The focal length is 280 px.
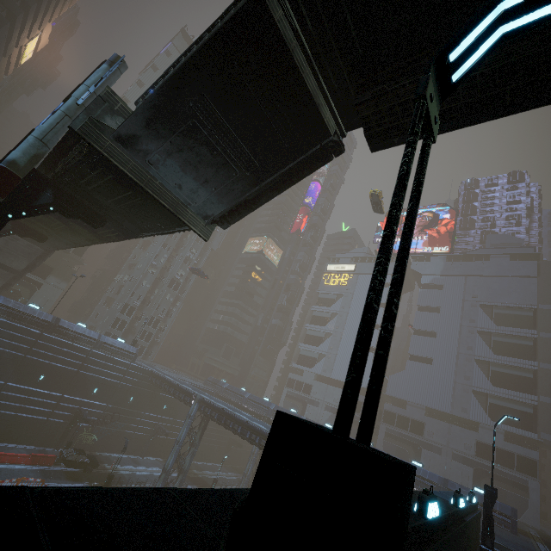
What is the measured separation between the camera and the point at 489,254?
62.6 metres

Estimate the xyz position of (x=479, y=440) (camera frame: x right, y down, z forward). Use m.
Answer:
(35.47, 28.73, 48.00)

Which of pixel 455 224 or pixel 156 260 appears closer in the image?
pixel 156 260

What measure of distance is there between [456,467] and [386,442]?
11752 millimetres

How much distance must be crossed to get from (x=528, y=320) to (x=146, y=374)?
2753 inches

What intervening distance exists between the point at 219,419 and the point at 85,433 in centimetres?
2054

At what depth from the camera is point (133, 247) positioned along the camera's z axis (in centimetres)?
6700

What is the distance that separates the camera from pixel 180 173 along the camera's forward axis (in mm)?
9773

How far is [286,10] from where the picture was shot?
23.7ft

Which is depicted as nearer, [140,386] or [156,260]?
[140,386]

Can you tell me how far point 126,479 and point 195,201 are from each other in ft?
130

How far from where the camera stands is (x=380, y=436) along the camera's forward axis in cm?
5638

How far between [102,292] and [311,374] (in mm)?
54392

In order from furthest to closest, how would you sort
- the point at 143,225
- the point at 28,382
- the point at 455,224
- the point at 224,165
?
the point at 455,224 > the point at 28,382 > the point at 143,225 > the point at 224,165

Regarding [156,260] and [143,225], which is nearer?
[143,225]

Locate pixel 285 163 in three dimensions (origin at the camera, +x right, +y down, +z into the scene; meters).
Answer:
(0.36, -4.04, 9.90)

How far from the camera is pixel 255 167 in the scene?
990cm

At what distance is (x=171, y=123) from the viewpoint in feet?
28.1

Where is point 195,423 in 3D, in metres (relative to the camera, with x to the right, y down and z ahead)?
(-14.53, 26.93, 50.25)

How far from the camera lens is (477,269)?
62.7m

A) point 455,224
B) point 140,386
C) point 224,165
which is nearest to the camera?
point 224,165

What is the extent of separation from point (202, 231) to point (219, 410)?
27.0 metres

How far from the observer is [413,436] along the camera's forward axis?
53312 mm
